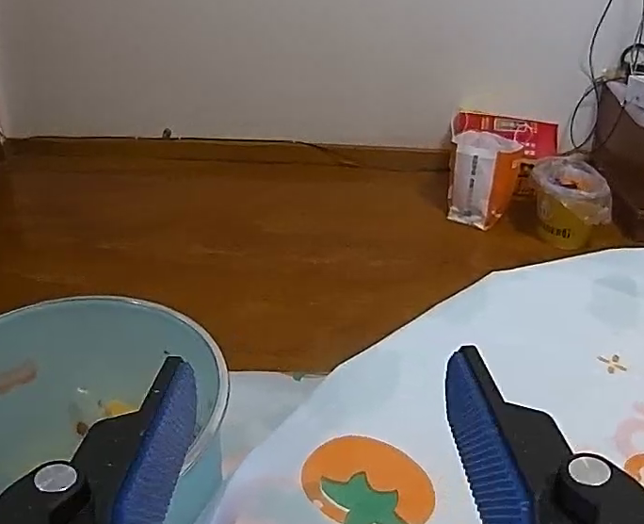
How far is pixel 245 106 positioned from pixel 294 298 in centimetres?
95.2

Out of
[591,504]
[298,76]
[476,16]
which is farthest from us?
[298,76]

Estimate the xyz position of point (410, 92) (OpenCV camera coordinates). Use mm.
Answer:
(321, -609, 2029)

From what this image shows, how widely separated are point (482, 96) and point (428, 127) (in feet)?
0.765

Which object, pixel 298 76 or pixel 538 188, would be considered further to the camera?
pixel 298 76

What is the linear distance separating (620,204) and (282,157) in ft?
4.068

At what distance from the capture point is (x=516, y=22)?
6.019 ft

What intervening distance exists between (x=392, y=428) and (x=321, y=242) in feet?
4.706

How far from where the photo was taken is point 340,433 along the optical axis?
294 mm

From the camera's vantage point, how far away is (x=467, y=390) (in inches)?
4.23

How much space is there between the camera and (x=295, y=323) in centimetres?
140.3

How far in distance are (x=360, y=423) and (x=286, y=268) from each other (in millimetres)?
1308

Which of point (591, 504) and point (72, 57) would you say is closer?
point (591, 504)

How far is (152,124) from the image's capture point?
2196 mm

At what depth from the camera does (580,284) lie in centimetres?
41.3

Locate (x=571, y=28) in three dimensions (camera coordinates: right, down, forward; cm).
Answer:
(90.0, -81.7, 181.9)

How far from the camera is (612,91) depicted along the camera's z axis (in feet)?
5.861

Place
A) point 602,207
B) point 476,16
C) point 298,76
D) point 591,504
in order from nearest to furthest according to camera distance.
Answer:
point 591,504, point 602,207, point 476,16, point 298,76

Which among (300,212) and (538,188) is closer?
(538,188)

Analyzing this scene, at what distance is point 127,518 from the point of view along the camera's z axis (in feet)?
0.242

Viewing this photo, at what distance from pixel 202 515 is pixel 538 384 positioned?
20.3 centimetres

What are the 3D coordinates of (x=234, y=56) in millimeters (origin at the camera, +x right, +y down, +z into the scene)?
(-319, -748, 2014)

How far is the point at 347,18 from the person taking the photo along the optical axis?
1.903 metres
